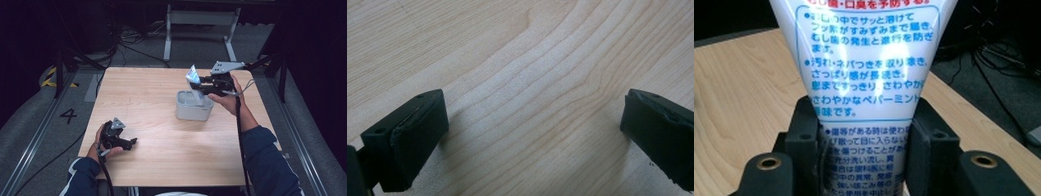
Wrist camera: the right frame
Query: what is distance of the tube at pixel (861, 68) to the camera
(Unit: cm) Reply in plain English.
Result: In this image, the depth of the tube at pixel (861, 68) is roughly 7.8 cm.
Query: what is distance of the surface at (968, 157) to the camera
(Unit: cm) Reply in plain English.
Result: In this image, the depth of the surface at (968, 157) is roughly 7.1 cm.
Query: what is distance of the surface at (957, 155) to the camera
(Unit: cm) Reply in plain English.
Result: In this image, the depth of the surface at (957, 155) is roughly 7.4 cm.
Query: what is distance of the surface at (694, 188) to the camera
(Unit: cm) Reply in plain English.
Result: In this image, the depth of the surface at (694, 188) is roughly 29.9 cm.
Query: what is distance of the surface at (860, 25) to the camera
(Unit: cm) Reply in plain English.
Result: In this image, the depth of the surface at (860, 25) is roughly 7.6 cm.
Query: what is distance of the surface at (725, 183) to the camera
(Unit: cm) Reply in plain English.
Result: In this image, the depth of the surface at (725, 183) is roughly 30.9 cm.
